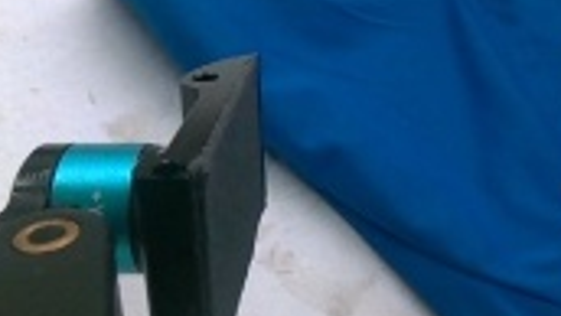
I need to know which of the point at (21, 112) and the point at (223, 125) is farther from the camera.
The point at (21, 112)
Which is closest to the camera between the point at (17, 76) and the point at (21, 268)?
The point at (21, 268)
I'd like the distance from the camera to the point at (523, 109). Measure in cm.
Approx. 21.3 centimetres
